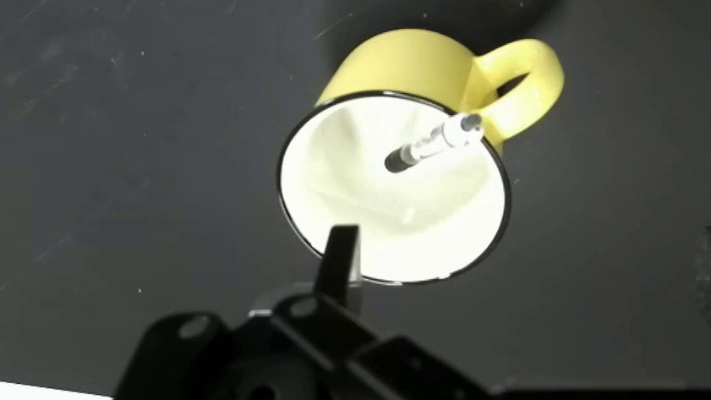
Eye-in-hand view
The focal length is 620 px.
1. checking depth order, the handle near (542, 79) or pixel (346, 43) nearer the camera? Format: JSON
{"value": "handle near (542, 79)"}
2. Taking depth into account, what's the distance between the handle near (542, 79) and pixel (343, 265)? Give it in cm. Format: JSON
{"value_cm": 14.3}
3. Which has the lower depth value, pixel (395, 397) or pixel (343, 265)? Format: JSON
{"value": "pixel (395, 397)"}
